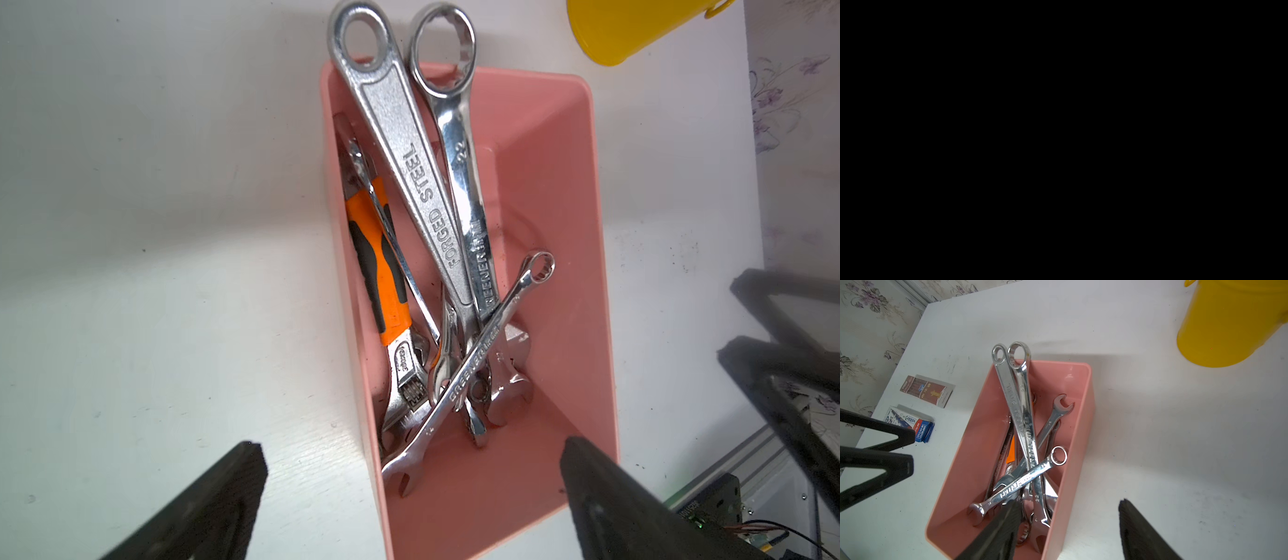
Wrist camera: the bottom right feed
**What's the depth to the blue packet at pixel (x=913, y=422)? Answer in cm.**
37.9 cm

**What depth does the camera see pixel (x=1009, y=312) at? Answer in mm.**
408 mm

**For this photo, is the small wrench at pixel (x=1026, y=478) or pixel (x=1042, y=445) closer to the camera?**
the small wrench at pixel (x=1026, y=478)

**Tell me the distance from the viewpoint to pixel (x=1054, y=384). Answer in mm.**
250 mm

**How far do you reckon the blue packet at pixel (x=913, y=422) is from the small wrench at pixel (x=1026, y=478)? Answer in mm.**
362 mm

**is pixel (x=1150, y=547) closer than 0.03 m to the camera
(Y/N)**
N

